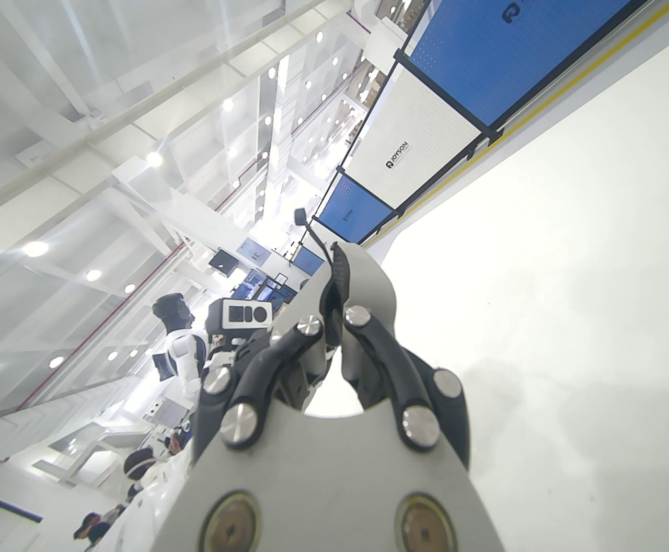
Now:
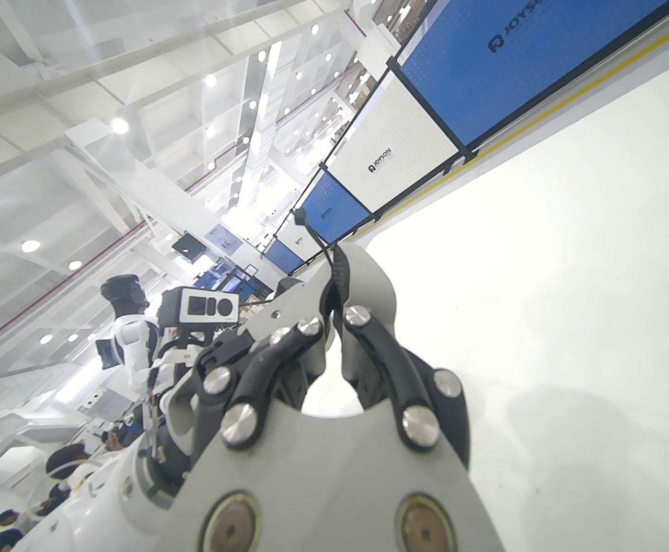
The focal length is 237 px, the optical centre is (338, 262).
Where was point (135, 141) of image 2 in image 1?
[169, 171]
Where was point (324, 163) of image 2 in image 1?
[341, 166]
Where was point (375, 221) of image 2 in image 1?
[398, 218]
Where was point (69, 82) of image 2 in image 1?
[110, 128]
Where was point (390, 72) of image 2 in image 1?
[398, 64]
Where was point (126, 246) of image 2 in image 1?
[170, 267]
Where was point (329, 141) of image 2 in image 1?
[344, 143]
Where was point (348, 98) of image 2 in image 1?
[359, 97]
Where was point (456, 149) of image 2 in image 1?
[478, 131]
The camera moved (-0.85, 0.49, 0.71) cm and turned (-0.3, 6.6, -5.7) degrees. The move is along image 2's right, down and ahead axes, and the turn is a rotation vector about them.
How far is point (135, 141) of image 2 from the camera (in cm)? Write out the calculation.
Same point in image 1: (169, 171)
Lens distortion: small
Without the rotation = (169, 171) rotated by (0.3, -6.6, 5.7) degrees = (135, 142)
Shift in y = 142 - 141 = 1 px, too small to triangulate
Depth ≈ 517.9 cm
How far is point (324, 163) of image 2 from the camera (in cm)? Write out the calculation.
Same point in image 1: (341, 166)
Lens distortion: small
Without the rotation = (341, 166) rotated by (0.3, -6.6, 5.7) degrees = (323, 164)
Shift in x = 323 - 324 = -1 px, too small to triangulate
Depth ≈ 280.4 cm
